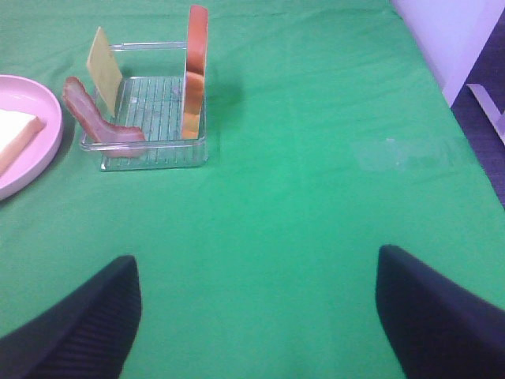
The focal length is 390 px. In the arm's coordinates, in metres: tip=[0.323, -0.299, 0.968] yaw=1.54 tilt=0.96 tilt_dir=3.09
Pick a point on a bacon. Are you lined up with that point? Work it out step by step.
Bacon: pixel (104, 132)
Going straight down, the gripper lands: below the picture
Offset right in the picture ≈ -0.153 m
Offset up in the picture ≈ 0.251 m
Picture right, in the arm's axes = (cos(yaw), sin(yaw)) = (cos(1.54), sin(1.54)) = (0.031, 1.000)
Picture up, in the arm's axes = (-sin(yaw), cos(yaw)) = (-1.000, 0.031)
Move = offset right × picture right + offset up × picture up = -0.153 × (0.031, 1.000) + 0.251 × (-1.000, 0.031) = (-0.256, -0.145) m
Target = tip + move = (0.323, -0.299) + (-0.256, -0.145) = (0.067, -0.444) m
Length of the move = √((-0.256)² + (-0.145)²) = 0.294 m
Lined up (within 0.02 m)? 0.294 ≥ 0.02, so no
